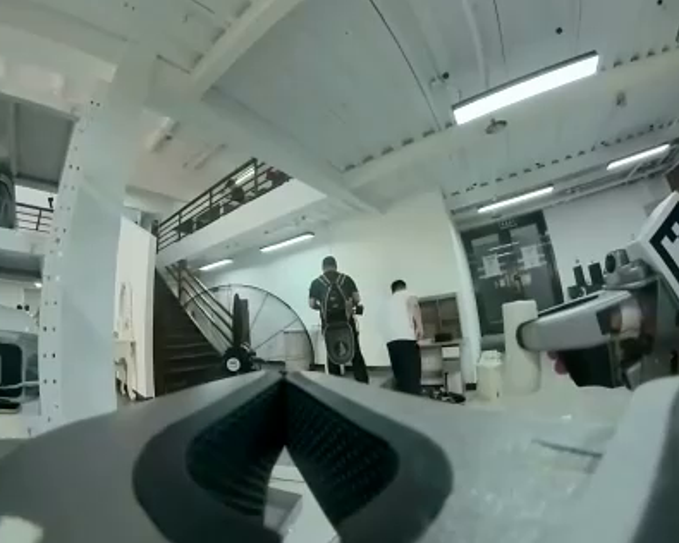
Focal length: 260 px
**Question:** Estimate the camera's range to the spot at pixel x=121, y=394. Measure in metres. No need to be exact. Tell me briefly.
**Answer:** 2.4 meters.

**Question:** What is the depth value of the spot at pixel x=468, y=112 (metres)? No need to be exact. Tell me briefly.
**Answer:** Approximately 1.6 meters.

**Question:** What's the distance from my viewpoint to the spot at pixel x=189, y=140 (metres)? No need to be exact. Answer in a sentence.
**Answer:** I'd say 5.6 meters.

